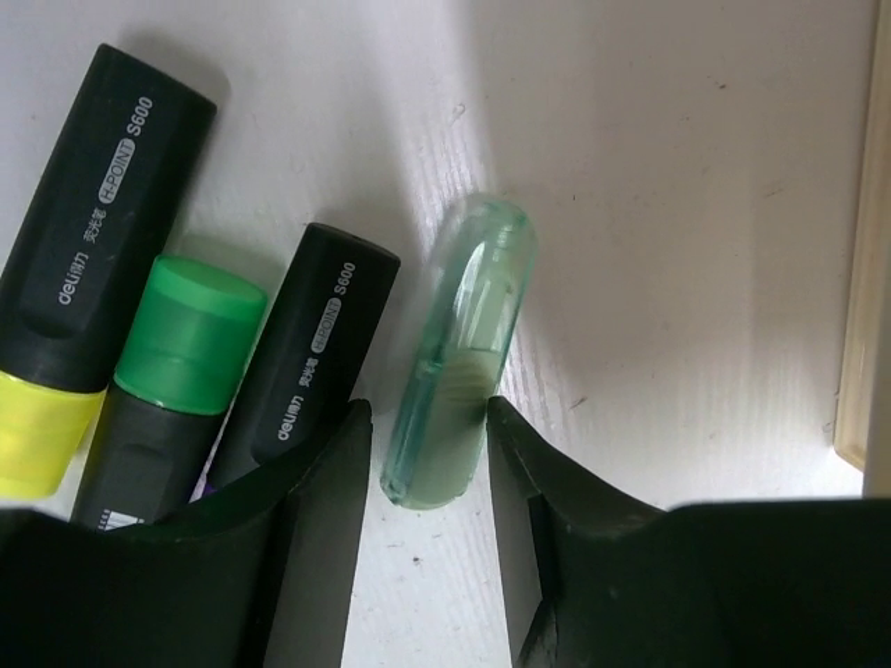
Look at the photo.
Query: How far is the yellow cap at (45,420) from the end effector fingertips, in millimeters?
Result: Around 90 millimeters.
